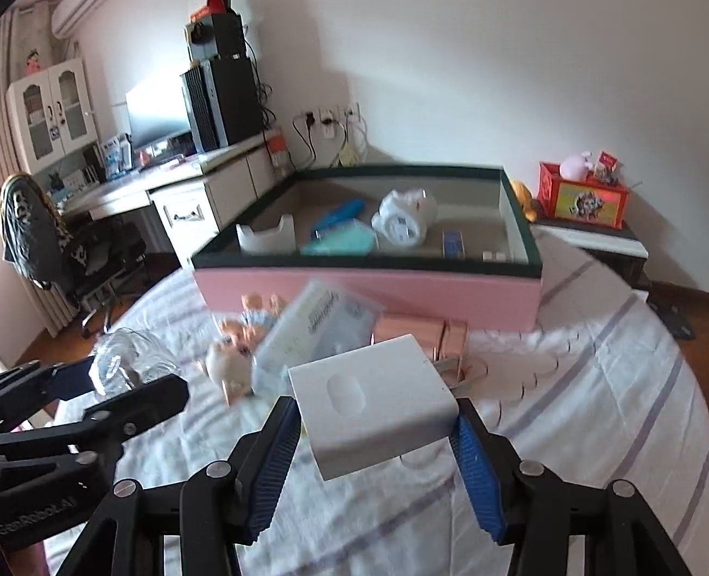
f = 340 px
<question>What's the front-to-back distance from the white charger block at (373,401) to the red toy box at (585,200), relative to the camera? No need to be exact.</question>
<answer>approx. 0.85m</answer>
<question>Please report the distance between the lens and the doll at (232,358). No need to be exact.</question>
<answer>approx. 0.20m</answer>
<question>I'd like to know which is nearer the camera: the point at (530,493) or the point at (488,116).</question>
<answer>the point at (530,493)</answer>
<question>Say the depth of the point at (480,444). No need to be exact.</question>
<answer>approx. 0.08m</answer>
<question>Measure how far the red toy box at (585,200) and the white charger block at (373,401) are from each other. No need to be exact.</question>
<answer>approx. 1.22m</answer>
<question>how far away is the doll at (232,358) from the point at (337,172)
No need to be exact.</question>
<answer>approx. 0.30m</answer>
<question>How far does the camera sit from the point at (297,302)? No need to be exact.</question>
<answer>approx. 0.21m</answer>
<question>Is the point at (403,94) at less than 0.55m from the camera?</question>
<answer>no</answer>
